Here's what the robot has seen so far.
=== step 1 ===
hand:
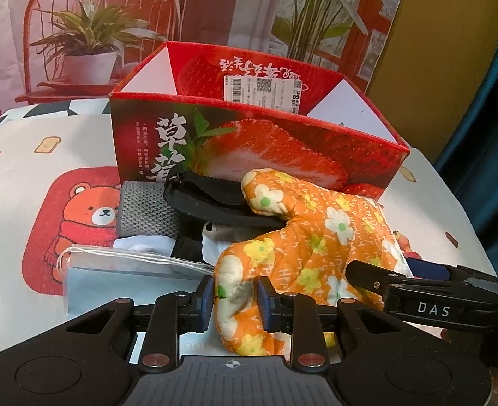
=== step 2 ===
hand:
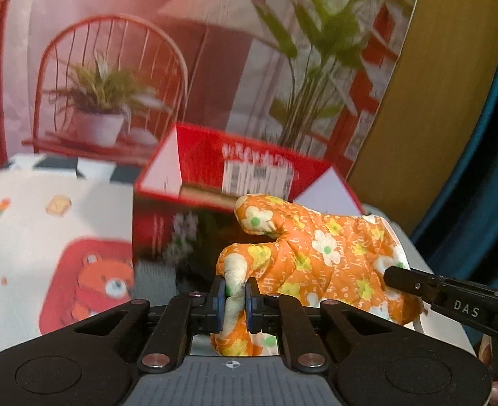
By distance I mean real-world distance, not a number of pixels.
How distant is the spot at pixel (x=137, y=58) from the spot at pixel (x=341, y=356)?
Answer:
I get 63.9 centimeters.
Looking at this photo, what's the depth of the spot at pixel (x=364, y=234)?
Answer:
I'd say 22.8 centimeters.
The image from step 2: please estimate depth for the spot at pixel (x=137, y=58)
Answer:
Its depth is about 49.9 centimeters.
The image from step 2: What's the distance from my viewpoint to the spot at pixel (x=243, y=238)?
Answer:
28.3 centimeters.
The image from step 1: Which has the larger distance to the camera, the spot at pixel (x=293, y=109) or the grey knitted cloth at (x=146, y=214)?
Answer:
I think the spot at pixel (x=293, y=109).
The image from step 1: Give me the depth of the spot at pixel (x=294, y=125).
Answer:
Its depth is about 22.5 centimeters.
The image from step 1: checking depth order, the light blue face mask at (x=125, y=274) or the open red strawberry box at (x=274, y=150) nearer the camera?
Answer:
The light blue face mask.
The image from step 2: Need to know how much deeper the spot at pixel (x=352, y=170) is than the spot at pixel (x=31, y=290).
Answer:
The spot at pixel (x=352, y=170) is 53.7 centimeters farther back.
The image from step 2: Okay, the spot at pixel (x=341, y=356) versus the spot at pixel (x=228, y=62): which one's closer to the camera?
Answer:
The spot at pixel (x=341, y=356), I think.
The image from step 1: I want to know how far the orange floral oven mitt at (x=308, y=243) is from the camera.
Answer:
Roughly 18.8 centimeters from the viewpoint.
